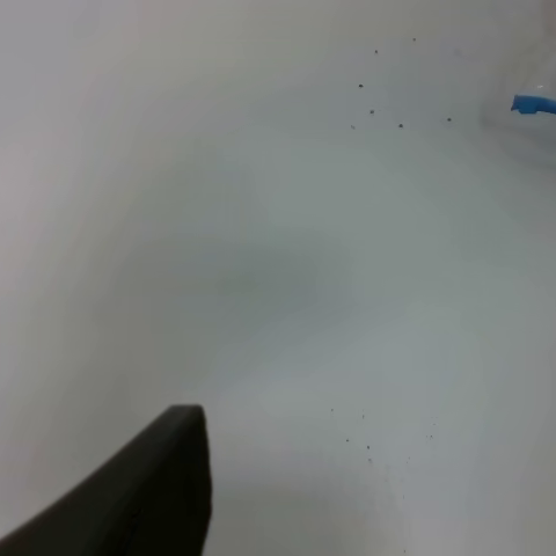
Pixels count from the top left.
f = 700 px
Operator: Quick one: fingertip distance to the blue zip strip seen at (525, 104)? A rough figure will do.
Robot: 40 cm
